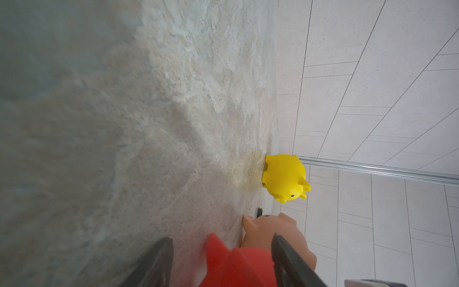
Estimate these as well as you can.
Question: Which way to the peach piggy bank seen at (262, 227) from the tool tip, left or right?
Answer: Right.

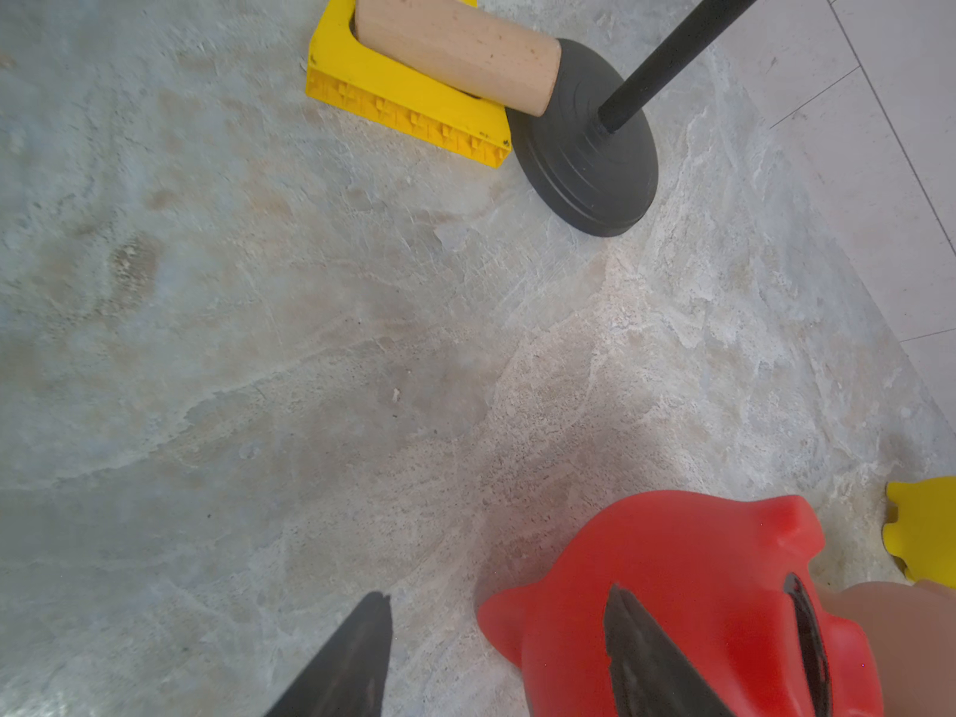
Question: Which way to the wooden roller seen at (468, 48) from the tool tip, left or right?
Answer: Left.

